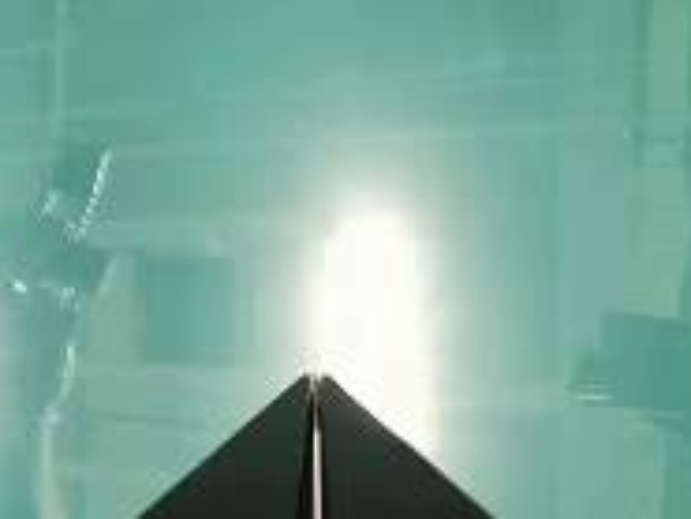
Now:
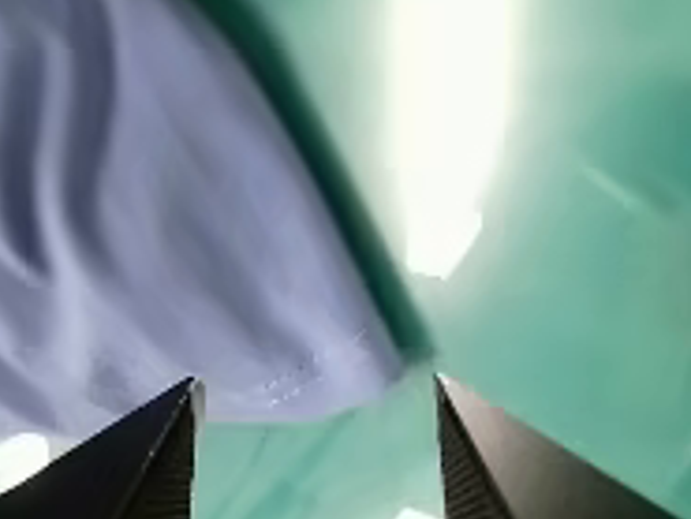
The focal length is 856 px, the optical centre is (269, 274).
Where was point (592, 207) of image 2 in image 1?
[505, 494]
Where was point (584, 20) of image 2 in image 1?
[482, 377]
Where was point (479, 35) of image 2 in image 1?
[421, 387]
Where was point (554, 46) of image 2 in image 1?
[467, 392]
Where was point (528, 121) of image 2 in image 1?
[457, 439]
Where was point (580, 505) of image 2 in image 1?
on the gripper
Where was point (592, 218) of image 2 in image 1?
[506, 502]
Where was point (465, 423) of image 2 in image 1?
on the gripper
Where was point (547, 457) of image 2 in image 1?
on the gripper
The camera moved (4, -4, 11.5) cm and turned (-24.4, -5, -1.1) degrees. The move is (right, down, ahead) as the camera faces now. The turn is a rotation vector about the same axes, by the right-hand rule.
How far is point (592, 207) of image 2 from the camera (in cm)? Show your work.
Match in image 1: (505, 494)
Lens distortion: small
Without the rotation = (505, 494) rotated by (24.4, 5, 1.1) degrees = (583, 129)
Disparity in y = 129 - 207 = -78 px
Pixels from centre = 129 - 274 = -145 px
Depth = (focal length * move down - pixels from centre * move ahead) / disparity = (856 * (-4) - (-145) * 11.5) / (-78) = (-3424 - (-1667.5)) / (-78) = -1756.5 / (-78) = 22.5 cm
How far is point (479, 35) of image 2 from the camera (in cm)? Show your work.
Match in image 1: (421, 387)
Lens distortion: small
Without the rotation = (421, 387) rotated by (24.4, 5, 1.1) degrees = (509, 16)
Disparity in x = 509 - 479 = 30 px
Pixels from centre = 509 - 269 = 240 px
Depth = (focal length * move right - pixels from centre * move ahead) / disparity = (856 * 4 - 240 * 11.5) / 30 = (3424 - 2760) / 30 = 664 / 30 = 22.1 cm
